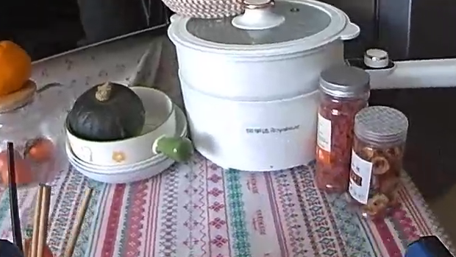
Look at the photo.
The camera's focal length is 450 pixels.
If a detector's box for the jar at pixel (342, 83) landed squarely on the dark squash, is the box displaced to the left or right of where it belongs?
left
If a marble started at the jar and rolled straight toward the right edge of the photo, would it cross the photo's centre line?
no
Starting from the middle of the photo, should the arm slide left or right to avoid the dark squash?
right
